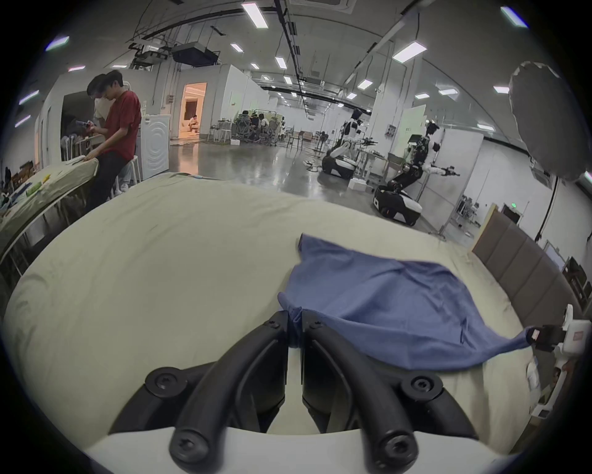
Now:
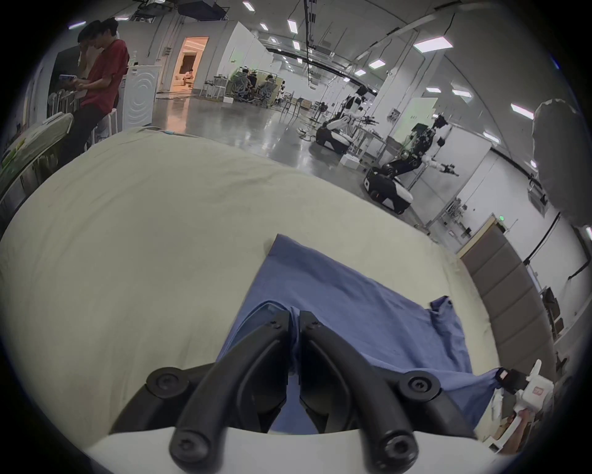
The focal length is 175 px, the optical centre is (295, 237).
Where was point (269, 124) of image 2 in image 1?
[276, 161]
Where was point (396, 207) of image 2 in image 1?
[408, 219]
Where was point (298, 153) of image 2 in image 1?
[308, 185]
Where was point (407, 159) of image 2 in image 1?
[409, 171]
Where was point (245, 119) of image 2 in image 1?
[253, 158]
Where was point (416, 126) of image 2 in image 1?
[411, 137]
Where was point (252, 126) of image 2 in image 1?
[261, 165]
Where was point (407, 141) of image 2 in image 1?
[406, 154]
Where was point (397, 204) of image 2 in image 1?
[408, 217]
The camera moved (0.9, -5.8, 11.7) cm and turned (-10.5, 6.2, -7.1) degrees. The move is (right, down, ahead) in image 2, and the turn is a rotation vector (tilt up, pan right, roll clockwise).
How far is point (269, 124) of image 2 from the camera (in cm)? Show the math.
Match in image 1: (276, 161)
Lens distortion: too large to triangulate
Depth: about 315.7 cm
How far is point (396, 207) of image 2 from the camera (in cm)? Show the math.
Match in image 1: (408, 219)
Lens distortion: too large to triangulate
Depth: about 212.2 cm
